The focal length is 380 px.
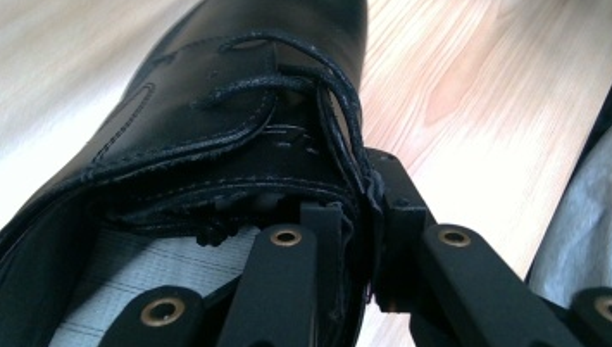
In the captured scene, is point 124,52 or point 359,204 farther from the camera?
point 124,52

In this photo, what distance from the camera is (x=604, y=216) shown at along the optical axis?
0.919 feet

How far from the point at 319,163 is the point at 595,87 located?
0.362 meters

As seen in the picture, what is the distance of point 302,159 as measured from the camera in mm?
91

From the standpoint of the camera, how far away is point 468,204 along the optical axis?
259 millimetres

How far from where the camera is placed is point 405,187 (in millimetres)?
90

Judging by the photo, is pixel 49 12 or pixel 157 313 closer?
pixel 157 313

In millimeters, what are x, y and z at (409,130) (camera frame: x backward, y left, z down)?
(-252, -70, -29)

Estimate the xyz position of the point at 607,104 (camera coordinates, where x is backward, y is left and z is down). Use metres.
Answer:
(-0.340, -0.278, -0.064)

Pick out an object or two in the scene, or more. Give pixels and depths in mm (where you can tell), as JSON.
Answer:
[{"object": "glossy black leather lace-up shoe", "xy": [228, 114]}, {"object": "grey insole", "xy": [159, 270]}, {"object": "pale wooden tabletop", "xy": [493, 97], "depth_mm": 285}]

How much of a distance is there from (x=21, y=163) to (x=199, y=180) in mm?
136

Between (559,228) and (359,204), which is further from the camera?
(559,228)

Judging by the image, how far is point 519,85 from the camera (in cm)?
29.8

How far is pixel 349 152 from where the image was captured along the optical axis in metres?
0.091

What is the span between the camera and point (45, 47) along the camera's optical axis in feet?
0.601

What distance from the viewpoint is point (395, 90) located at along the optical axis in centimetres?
25.3

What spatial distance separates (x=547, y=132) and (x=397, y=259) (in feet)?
0.932

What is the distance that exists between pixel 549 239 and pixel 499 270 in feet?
0.890
